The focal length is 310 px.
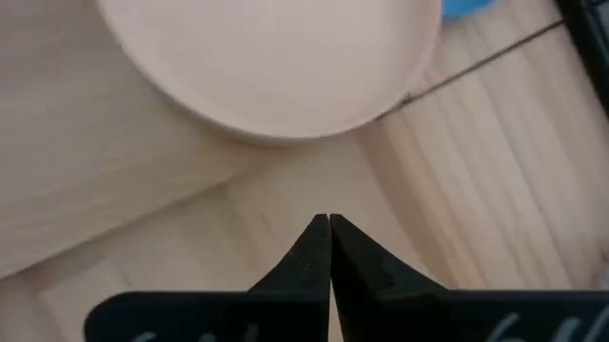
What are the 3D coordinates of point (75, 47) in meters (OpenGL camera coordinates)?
(-0.126, 0.070, -0.170)

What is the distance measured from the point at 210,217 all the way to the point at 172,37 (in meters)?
0.119

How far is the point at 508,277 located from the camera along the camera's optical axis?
0.286 meters

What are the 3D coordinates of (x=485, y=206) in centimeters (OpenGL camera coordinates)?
(17.0, -3.1, -28.5)

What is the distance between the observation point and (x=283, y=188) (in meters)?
0.234

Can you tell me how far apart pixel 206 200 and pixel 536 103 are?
0.326 m

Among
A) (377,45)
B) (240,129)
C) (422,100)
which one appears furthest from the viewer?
(422,100)

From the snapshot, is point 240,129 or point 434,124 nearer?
point 240,129

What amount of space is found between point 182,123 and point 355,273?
5.74 inches

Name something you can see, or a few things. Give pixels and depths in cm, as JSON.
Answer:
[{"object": "cream plate", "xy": [271, 57], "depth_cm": 17.6}]

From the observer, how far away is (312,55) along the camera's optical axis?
181mm

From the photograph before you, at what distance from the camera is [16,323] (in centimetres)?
18.7

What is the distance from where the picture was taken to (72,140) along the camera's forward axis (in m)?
0.167

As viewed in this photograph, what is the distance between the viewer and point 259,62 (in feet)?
0.570

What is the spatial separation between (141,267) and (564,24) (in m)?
0.459

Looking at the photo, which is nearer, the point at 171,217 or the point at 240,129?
the point at 240,129

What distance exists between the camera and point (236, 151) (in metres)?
0.185

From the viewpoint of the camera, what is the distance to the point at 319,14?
18.4cm
